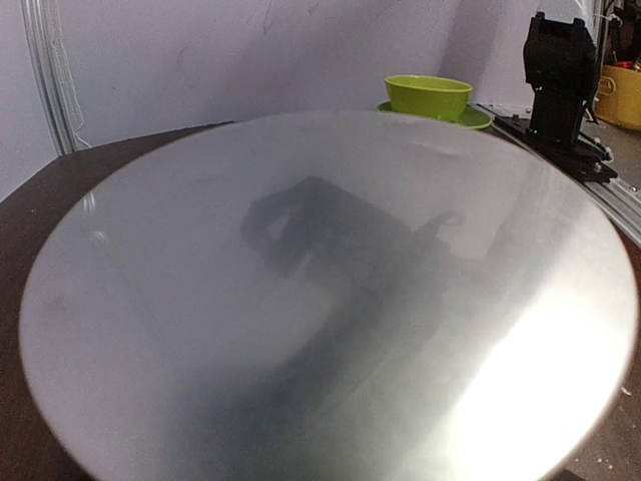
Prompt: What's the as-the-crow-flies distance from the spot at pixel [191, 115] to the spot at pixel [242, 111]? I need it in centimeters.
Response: 9.0

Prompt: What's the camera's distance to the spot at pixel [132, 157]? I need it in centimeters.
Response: 37.6

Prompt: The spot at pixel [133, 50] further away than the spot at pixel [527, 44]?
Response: Yes.

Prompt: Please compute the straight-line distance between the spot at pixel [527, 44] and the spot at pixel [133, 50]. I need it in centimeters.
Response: 57.4

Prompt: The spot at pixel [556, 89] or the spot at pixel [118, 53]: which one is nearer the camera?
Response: spot at pixel [556, 89]

